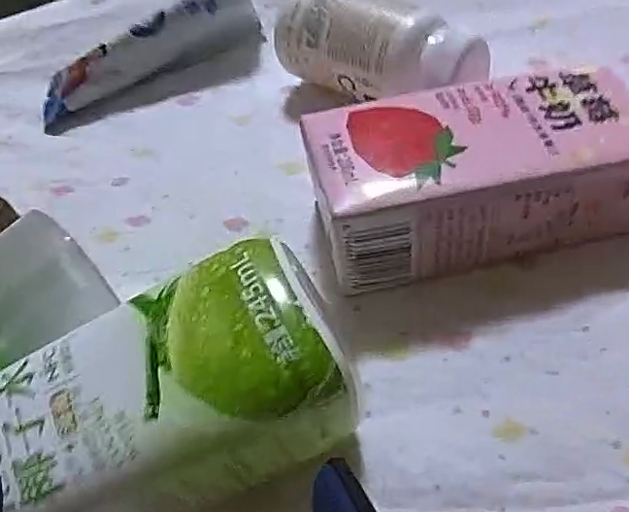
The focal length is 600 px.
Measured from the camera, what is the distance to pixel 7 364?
147mm

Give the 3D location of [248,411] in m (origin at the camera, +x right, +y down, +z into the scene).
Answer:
(-0.013, 0.032, 0.120)

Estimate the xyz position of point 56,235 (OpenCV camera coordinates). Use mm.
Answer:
(-76, -7, 167)

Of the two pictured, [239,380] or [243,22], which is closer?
[239,380]

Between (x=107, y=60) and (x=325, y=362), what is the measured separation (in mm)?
212

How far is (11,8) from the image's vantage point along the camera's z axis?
1.151 metres

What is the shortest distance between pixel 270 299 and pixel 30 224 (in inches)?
3.57

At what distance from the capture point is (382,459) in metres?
0.160

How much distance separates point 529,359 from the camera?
0.566ft

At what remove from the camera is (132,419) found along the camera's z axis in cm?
12.0

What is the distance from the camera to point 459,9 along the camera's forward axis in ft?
0.902

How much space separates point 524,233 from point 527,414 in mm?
56

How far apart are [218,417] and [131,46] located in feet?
0.695

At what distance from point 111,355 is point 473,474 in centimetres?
10.2

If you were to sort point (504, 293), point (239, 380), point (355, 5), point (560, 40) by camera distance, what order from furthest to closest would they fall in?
1. point (560, 40)
2. point (355, 5)
3. point (504, 293)
4. point (239, 380)

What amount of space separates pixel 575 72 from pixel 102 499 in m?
0.199

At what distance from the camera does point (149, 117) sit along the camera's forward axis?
27.2 cm

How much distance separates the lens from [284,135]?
0.817ft

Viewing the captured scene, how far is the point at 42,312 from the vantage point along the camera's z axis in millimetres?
155

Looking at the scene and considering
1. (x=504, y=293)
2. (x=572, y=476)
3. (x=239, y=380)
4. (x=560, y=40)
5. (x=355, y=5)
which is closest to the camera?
(x=239, y=380)

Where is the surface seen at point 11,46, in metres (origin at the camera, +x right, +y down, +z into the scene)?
(-0.180, -0.137, 0.322)

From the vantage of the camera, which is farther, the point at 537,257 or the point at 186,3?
the point at 186,3

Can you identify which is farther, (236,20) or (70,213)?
(236,20)
